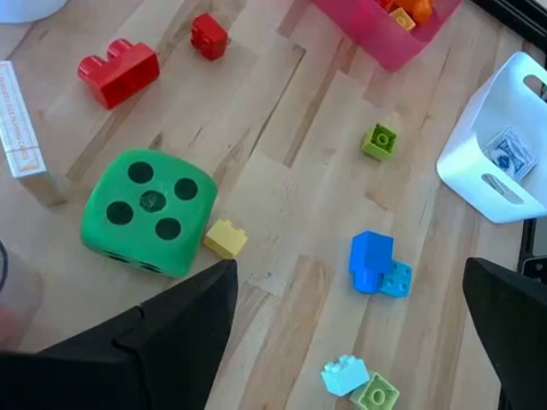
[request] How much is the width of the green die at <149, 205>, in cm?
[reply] 7.8 cm
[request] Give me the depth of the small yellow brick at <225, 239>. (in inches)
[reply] 12.6 in
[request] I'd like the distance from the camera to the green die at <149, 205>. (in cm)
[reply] 26.1 cm
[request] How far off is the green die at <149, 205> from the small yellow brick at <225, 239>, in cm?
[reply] 7.6 cm
